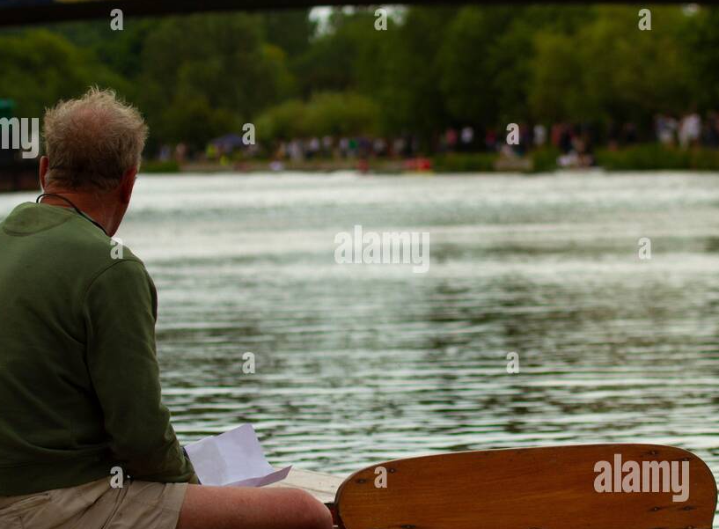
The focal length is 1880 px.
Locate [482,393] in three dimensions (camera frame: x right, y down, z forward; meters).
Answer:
(0.94, 0.98, 14.27)

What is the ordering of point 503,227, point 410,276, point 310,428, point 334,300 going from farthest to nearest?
point 503,227
point 410,276
point 334,300
point 310,428

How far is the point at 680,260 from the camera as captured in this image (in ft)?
94.5

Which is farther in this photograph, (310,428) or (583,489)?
(310,428)

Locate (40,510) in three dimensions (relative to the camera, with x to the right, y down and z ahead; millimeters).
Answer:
(-964, 743, 5678)

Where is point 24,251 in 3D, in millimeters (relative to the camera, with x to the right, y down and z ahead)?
(-983, -39, 5513)

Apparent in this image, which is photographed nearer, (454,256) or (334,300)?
(334,300)

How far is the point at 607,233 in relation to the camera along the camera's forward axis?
36581 mm

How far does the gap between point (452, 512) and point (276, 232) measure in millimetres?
34436

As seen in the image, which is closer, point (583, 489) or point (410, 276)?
point (583, 489)

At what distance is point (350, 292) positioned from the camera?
2500cm

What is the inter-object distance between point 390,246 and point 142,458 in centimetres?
2956

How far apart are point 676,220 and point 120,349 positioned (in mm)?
35636

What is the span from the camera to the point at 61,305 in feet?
17.8

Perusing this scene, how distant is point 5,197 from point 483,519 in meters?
75.3

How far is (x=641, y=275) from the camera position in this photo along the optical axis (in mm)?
26111

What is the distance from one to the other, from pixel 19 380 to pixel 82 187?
619 mm

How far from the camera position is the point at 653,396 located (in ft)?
45.1

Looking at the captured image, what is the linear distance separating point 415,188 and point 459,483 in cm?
6744

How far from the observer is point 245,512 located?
19.1 ft

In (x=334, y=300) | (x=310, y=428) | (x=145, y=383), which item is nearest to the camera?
(x=145, y=383)

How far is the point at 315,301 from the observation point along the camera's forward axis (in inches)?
920

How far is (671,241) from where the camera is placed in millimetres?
33164
